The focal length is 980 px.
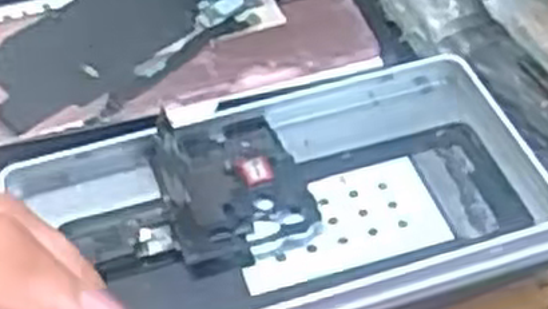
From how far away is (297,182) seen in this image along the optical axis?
35.1 centimetres

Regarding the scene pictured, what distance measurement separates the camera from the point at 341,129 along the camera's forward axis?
0.374 m

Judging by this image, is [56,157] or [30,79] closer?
[56,157]

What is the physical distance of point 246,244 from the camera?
330 millimetres

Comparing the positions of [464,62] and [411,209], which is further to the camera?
[464,62]

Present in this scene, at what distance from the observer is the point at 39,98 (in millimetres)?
396

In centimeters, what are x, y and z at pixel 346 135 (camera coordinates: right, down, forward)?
(2.8, -0.7, 37.1)

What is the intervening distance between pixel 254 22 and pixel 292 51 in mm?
23

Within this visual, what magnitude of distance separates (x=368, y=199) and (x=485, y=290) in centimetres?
5.6

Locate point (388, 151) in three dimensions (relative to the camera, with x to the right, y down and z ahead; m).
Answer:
(0.042, -0.001, 0.362)

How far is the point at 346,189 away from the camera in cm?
34.8

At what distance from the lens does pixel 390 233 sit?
0.334 meters

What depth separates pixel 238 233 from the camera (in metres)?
0.332

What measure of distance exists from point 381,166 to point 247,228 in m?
0.056

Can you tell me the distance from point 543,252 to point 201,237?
0.372ft

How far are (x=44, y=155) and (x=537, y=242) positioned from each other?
0.586 ft

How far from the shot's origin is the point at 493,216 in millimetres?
331

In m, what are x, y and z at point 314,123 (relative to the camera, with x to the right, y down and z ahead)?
(0.016, -0.012, 0.375)

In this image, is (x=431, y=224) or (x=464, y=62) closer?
(x=431, y=224)

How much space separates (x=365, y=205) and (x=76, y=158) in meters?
0.108

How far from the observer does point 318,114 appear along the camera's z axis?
0.378 metres
